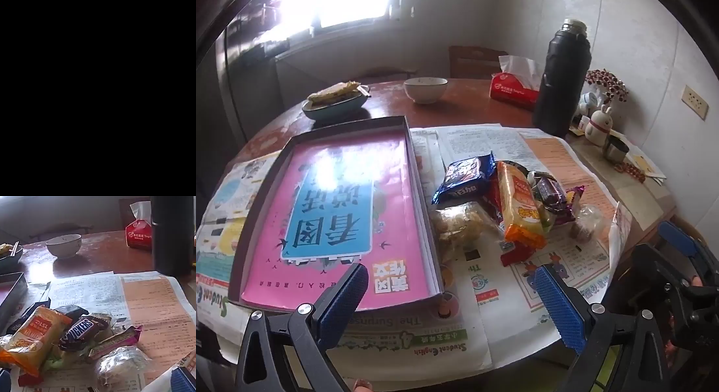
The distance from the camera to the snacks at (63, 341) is 20.6cm.
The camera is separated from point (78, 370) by 22.4cm.
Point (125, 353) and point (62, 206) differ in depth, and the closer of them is point (125, 353).
